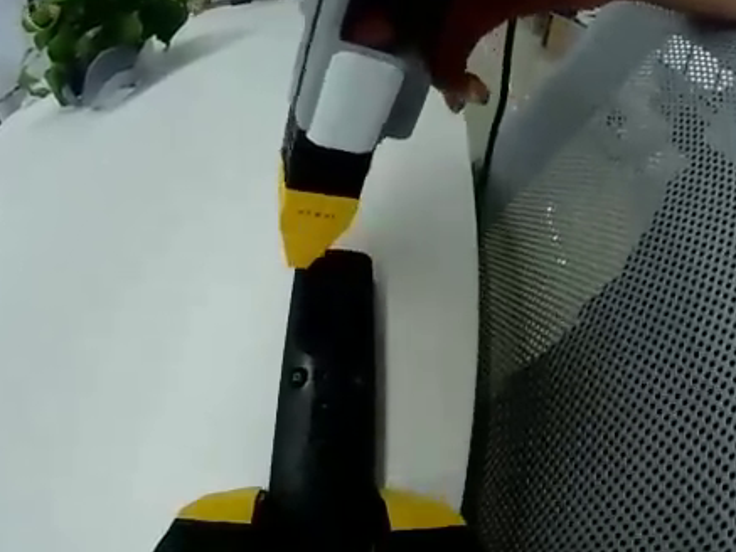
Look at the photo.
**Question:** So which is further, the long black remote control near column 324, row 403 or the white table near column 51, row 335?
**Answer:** the white table

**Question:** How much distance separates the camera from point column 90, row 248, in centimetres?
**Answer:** approx. 19.5 cm

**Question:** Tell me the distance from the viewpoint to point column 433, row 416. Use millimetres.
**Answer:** approx. 139 mm

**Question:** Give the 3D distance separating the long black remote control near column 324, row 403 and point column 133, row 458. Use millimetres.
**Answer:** approx. 94 mm

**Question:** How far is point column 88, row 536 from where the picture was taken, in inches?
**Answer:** approx. 3.4 in

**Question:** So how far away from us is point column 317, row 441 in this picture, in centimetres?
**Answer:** approx. 10.7 cm

